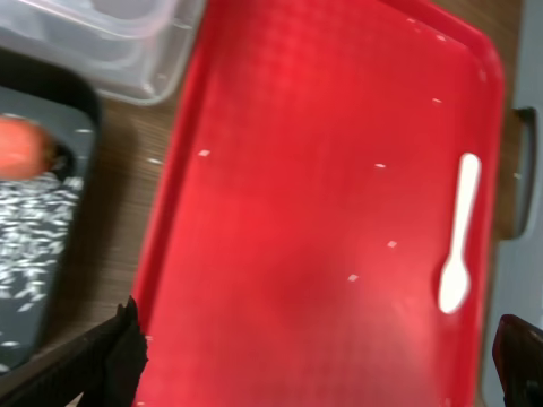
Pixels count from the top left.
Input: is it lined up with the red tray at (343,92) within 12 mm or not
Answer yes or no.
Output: no
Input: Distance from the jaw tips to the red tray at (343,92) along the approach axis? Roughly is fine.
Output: approx. 10 in
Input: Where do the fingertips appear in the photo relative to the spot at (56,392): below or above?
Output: above
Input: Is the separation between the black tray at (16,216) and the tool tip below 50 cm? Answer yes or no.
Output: yes
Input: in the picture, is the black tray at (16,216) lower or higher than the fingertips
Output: higher
